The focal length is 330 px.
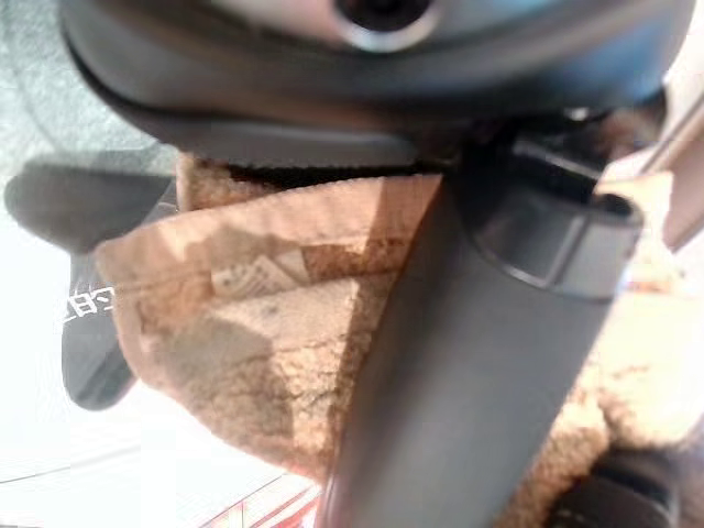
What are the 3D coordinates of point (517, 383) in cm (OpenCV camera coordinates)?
(2.4, 1.7, 5.3)

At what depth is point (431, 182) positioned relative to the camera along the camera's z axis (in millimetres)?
66

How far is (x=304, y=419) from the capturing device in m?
0.070

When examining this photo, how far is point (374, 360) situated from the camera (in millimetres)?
62

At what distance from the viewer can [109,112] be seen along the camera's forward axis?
19.1cm

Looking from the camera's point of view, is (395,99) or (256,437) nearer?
(395,99)

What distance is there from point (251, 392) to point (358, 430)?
0.025 m

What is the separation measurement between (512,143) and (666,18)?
2.6 cm

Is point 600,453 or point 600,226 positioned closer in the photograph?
point 600,226

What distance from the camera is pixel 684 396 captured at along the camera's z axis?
7.7cm

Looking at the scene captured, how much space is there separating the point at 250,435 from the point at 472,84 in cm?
7.7

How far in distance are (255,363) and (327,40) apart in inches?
2.34

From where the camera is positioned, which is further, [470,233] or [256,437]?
[256,437]

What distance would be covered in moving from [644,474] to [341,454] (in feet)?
0.216

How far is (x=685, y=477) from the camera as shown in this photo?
3.12 inches

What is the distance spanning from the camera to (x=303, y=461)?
0.070 meters

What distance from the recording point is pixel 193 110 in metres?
0.054

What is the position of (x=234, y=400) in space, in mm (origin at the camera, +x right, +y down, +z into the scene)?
(-28, 26, 71)

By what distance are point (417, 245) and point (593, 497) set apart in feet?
0.221

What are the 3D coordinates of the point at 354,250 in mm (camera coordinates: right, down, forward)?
(-3, -6, 70)

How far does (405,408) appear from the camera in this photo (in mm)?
56
